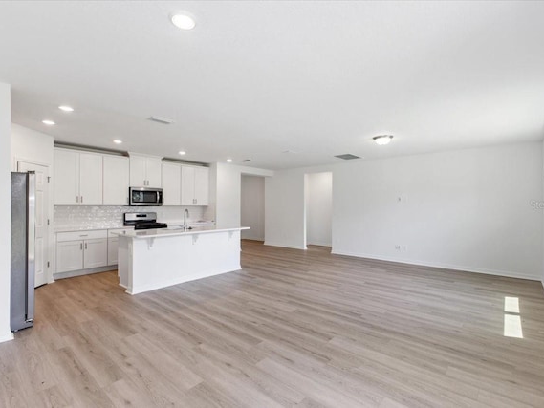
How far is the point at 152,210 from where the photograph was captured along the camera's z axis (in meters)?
6.83

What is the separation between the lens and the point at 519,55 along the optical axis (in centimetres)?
217

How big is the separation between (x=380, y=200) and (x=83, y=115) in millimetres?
6168

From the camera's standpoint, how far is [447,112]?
3.47 metres

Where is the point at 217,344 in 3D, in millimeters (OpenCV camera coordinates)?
(-521, 1346, 2683)

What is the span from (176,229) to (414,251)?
5.17 meters

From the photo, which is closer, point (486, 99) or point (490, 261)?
point (486, 99)

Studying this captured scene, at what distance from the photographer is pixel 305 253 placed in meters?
7.75

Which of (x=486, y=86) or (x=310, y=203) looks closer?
(x=486, y=86)

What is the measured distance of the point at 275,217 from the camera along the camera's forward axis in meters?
9.21

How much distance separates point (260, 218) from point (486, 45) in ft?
29.8

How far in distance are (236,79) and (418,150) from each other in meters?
4.68

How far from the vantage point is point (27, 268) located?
10.0ft

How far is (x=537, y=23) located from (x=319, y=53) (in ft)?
4.53

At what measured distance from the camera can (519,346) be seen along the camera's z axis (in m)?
2.68

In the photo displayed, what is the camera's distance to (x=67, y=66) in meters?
2.39

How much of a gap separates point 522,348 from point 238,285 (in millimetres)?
3551

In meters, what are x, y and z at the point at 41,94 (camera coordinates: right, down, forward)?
(-2.47, -1.18, 3.00)

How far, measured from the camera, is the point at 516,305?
377 centimetres

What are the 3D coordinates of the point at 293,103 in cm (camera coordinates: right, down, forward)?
(25, -116, 323)

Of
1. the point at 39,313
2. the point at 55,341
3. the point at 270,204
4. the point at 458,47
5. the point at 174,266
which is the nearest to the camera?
the point at 458,47

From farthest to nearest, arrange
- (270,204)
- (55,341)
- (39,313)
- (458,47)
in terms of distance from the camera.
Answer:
(270,204), (39,313), (55,341), (458,47)

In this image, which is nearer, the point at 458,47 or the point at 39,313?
the point at 458,47
